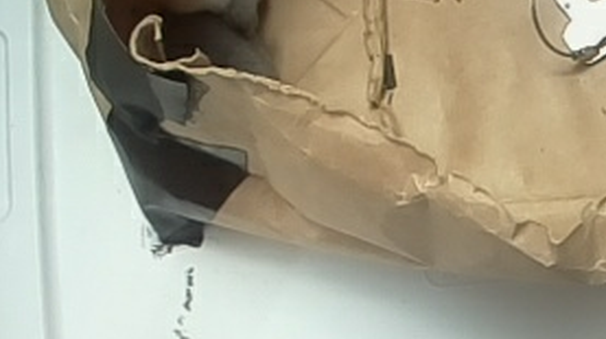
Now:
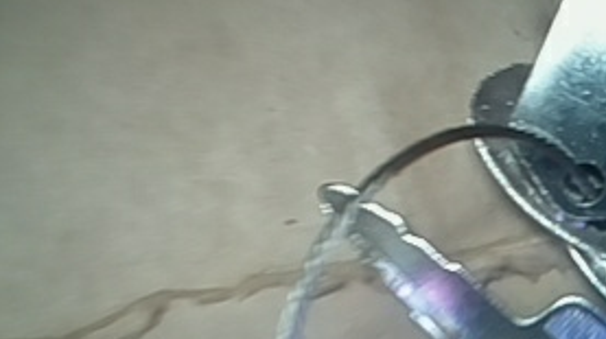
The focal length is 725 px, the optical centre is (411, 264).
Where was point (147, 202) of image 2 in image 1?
out of view
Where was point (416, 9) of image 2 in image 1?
out of view
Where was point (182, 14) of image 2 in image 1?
out of view
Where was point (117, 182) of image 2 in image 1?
out of view
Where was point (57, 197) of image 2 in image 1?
out of view
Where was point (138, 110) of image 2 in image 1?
out of view
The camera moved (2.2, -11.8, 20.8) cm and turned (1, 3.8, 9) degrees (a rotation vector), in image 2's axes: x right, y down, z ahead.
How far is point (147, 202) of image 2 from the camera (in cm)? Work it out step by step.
Match in image 1: out of view, so can't triangulate
Depth by eye ≈ 9.6 cm
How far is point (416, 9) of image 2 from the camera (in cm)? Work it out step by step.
Match in image 1: out of view, so can't triangulate
Depth by eye ≈ 10.0 cm
